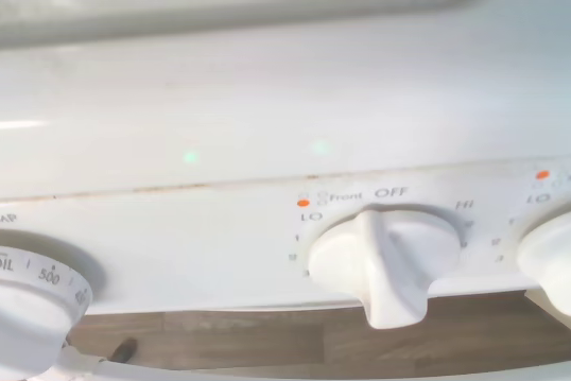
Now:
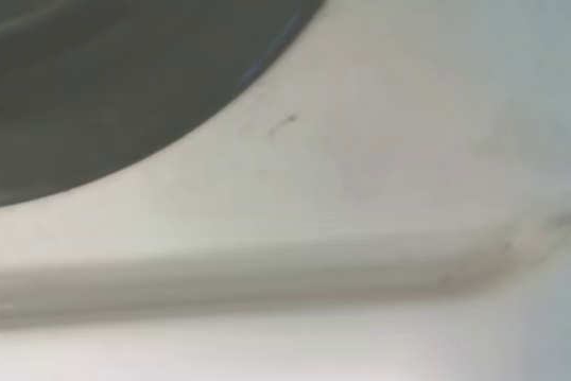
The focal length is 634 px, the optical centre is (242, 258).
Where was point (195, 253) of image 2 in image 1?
out of view
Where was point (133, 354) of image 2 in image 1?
[225, 51]
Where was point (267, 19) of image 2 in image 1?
out of view
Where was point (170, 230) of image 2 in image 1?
out of view
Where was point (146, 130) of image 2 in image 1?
out of view
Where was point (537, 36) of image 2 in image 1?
out of view
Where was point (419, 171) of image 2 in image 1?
out of view
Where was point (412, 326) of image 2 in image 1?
[413, 28]
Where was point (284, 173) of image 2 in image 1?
out of view
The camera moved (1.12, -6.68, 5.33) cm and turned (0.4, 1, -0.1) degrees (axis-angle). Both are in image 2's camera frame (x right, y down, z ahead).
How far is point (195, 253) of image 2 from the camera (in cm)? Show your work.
In image 1: out of view, so can't triangulate
Depth by eye ~ 11.8 cm
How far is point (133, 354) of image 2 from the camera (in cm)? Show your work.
In image 1: (225, 51)
Lens distortion: small
Corrected for the turn = (225, 51) rotated by (-0.4, -1, 0.1) degrees = (214, 56)
Disparity in y = 56 - 354 = -298 px
Pixels from centre = 56 - 258 = -202 px
Depth = (focal length * move down - pixels from centre * move ahead) / disparity = (634 * (-6.68) - (-202) * 5.33) / (-298) = (-4235.12 - (-1076.66)) / (-298) = -3158.46 / (-298) = 10.6 cm
